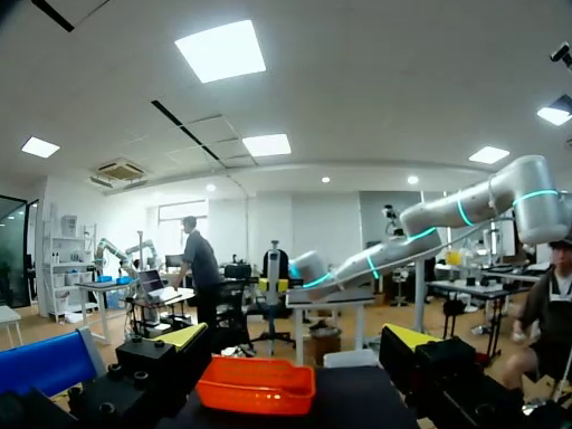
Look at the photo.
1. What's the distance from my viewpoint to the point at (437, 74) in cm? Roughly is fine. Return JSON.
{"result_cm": 158}
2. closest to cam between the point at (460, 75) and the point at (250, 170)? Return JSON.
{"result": "point at (460, 75)"}
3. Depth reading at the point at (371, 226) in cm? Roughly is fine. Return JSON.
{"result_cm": 532}
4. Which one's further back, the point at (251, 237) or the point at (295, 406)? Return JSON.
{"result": "point at (251, 237)"}
